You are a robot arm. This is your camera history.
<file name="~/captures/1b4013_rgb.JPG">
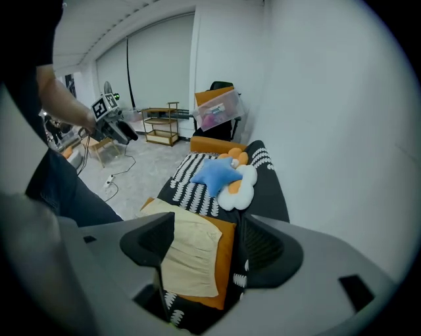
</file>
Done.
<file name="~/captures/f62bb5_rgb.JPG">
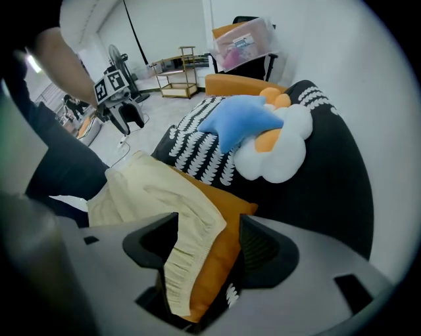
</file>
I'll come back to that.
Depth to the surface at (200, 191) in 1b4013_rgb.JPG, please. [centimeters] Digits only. 66.9
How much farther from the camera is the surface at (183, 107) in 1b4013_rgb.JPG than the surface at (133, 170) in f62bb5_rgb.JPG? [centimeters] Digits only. 149.4
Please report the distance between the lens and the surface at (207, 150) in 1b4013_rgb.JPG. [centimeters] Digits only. 102.7
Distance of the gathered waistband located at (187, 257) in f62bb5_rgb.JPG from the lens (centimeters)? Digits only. 15.5
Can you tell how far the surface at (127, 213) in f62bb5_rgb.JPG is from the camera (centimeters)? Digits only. 18.3
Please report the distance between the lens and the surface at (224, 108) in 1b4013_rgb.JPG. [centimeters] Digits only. 105.8
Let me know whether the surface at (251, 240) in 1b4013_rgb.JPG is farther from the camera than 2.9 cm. Yes.
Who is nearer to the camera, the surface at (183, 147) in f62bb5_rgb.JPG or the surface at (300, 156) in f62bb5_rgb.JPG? surface at (300, 156) in f62bb5_rgb.JPG
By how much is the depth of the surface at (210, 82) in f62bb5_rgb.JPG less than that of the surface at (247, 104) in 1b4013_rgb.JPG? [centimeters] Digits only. 75.2
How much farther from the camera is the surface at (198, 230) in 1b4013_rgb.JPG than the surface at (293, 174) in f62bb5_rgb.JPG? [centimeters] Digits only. 16.2
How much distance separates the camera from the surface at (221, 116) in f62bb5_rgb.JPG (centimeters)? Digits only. 36.2
